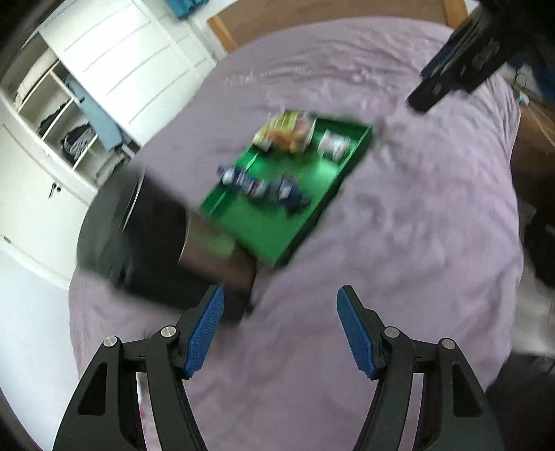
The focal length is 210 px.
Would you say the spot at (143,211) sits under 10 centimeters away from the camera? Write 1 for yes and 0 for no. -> 0
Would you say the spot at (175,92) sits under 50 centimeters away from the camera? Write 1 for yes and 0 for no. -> 0
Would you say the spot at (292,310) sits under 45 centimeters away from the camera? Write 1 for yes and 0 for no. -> 1
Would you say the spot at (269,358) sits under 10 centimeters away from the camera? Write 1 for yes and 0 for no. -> 0
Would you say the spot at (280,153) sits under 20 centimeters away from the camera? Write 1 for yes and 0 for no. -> 0
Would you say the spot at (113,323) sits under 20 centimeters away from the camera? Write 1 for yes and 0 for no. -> 0
